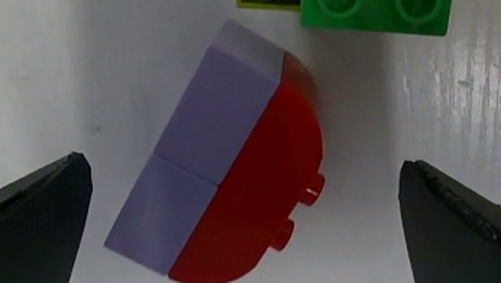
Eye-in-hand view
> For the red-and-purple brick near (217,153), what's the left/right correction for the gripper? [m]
left 0.006 meters
